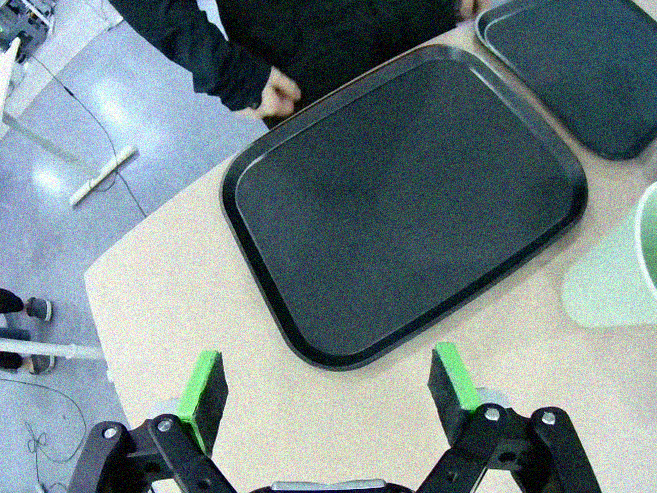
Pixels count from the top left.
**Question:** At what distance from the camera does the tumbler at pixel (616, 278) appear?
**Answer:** That's 19 centimeters.

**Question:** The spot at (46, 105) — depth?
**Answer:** Estimated at 204 centimeters.

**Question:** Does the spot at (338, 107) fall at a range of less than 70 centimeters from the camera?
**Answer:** yes

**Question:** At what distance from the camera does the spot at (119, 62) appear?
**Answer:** About 190 centimeters from the camera.

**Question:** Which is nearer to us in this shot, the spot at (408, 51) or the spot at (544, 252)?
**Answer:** The spot at (544, 252).

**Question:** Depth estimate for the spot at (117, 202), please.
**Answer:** The camera is 156 centimeters from the spot at (117, 202).

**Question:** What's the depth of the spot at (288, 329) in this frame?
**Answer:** 34 centimeters from the camera.

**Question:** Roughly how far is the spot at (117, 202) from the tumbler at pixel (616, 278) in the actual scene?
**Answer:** Around 183 centimeters, point to point.

